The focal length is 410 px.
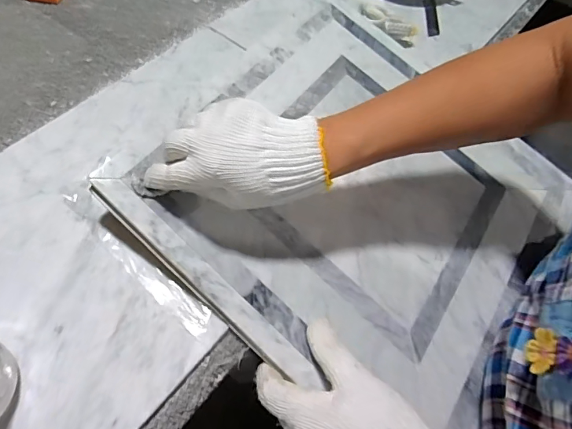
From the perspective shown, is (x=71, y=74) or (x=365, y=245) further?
(x=71, y=74)

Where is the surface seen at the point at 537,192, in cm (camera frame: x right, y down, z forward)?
(28.7, -3.1, 53.4)

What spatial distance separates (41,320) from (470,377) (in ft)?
1.233

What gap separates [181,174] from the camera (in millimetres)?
319

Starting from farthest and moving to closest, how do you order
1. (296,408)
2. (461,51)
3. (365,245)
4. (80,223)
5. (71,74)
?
(461,51) → (71,74) → (365,245) → (80,223) → (296,408)

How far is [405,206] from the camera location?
1.497 feet

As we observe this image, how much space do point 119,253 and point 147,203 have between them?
0.059 metres

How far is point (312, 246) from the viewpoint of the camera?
1.316 feet

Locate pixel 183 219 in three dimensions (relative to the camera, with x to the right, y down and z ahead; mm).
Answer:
(-92, 4, 361)

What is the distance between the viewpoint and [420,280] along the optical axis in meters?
0.433

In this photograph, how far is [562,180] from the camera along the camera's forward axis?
1.836ft

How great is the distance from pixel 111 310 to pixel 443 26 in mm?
616

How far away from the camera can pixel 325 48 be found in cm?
49.3

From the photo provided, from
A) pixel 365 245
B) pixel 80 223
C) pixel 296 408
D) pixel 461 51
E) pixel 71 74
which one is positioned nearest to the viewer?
pixel 296 408

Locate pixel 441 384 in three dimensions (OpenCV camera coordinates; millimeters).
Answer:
(128, 142, 406)

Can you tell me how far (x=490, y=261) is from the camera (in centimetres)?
47.3

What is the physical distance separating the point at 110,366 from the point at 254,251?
14.9 cm

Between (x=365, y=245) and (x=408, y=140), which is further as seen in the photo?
(x=365, y=245)

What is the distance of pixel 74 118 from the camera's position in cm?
44.0

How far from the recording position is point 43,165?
403 millimetres

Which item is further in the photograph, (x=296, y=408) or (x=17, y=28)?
(x=17, y=28)

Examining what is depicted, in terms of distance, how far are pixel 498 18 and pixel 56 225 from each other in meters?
0.708

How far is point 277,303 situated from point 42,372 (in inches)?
7.71
